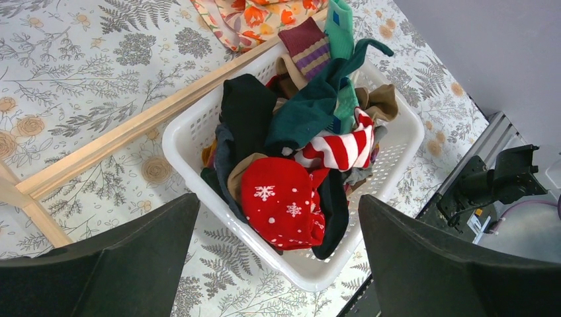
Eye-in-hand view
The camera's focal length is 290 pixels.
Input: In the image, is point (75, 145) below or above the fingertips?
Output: In the image, point (75, 145) is above the fingertips.
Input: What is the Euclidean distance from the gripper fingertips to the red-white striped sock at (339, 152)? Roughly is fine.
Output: approx 17 centimetres
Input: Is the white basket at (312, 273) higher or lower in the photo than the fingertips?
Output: In the photo, the white basket at (312, 273) appears lower than the fingertips.
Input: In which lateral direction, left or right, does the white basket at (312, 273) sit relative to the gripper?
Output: From what I can see, right.
